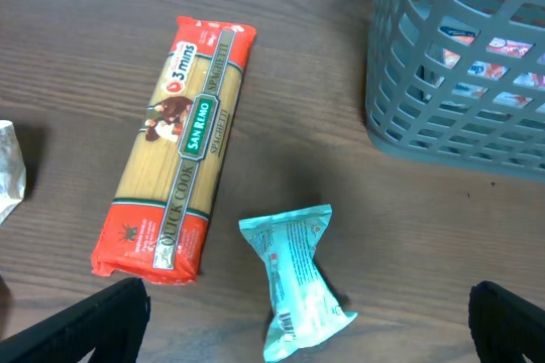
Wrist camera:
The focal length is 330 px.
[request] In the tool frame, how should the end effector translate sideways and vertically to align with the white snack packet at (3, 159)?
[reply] Left: 25.8 centimetres / down: 3.2 centimetres.
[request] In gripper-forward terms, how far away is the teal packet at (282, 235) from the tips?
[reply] ~15.9 centimetres.
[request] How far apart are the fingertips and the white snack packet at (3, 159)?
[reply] ~31.8 centimetres.
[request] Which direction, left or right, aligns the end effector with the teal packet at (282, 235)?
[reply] Left.
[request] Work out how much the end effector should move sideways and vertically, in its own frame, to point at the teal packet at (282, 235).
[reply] Left: 2.2 centimetres / down: 9.1 centimetres.
